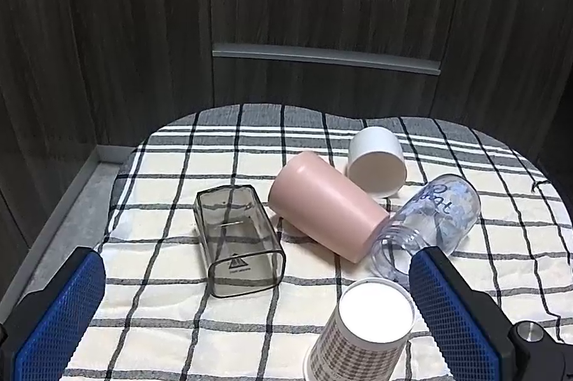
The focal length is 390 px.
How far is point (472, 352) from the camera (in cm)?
6.7
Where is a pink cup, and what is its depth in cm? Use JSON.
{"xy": [309, 194], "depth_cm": 36.3}
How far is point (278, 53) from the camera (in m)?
0.955
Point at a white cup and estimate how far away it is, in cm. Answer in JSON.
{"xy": [376, 166], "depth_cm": 41.7}
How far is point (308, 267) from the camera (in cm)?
36.2
